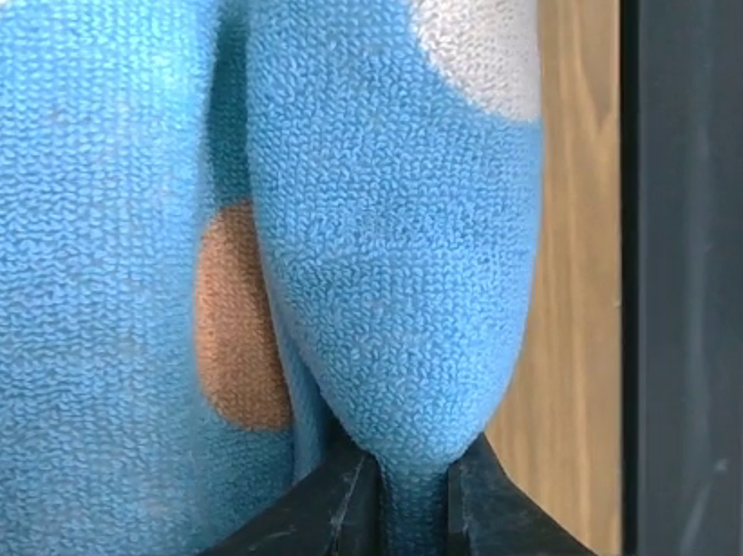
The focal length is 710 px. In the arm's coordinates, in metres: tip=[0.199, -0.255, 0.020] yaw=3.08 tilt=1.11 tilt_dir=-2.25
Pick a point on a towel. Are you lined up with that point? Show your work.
Towel: at (395, 78)
Spot straight below the gripper: (385, 426)
Offset right in the image ≈ -0.031 m
Offset up in the image ≈ 0.060 m
Image right, in the arm's axes = (cos(yaw), sin(yaw)) = (cos(3.08), sin(3.08)) = (-0.998, 0.062)
Image up, in the arm's axes = (-sin(yaw), cos(yaw)) = (-0.062, -0.998)
Move = offset right × image right + offset up × image up = -0.031 × (-0.998, 0.062) + 0.060 × (-0.062, -0.998) = (0.027, -0.062) m
Goal = tip + move = (0.199, -0.255) + (0.027, -0.062) = (0.226, -0.317) m
Length of the move = √(0.027² + (-0.062)²) = 0.068 m
Lined up (within 0.02 m)? 0.068 ≥ 0.02, so no
